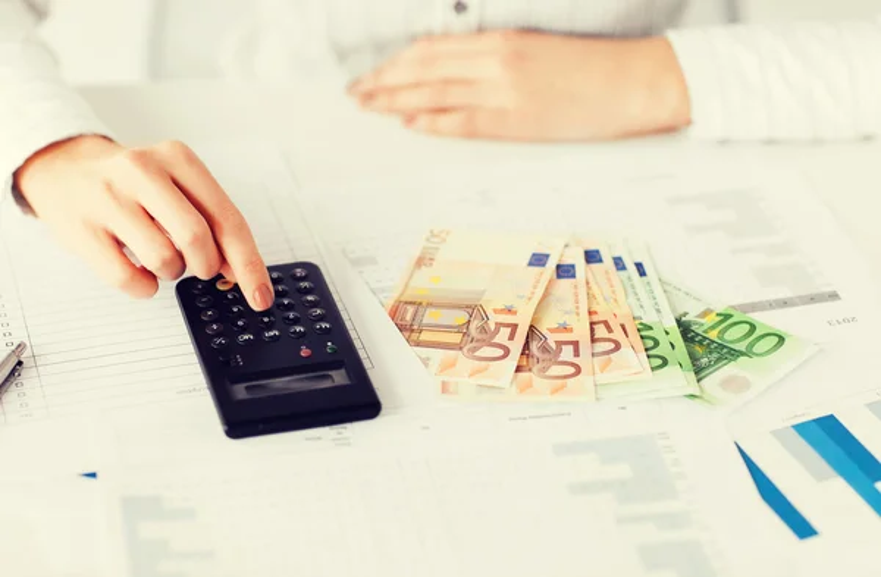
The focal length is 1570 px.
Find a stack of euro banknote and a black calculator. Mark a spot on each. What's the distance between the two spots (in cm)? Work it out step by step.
Stack of euro banknote: pixel (576, 323), depth: about 93.8 cm
Black calculator: pixel (276, 354), depth: about 89.5 cm
Gap across the image: about 17.5 cm
Depth gap = 93.8 - 89.5 = 4.3 cm
Total distance = sqrt(gap across the image^2 + depth gap^2) = sqrt(17.5^2 + 4.3^2) = 18.0 cm
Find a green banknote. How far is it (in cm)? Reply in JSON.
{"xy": [649, 338], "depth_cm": 93.1}
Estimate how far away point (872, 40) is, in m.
1.164
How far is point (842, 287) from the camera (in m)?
0.987
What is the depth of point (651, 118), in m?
1.144
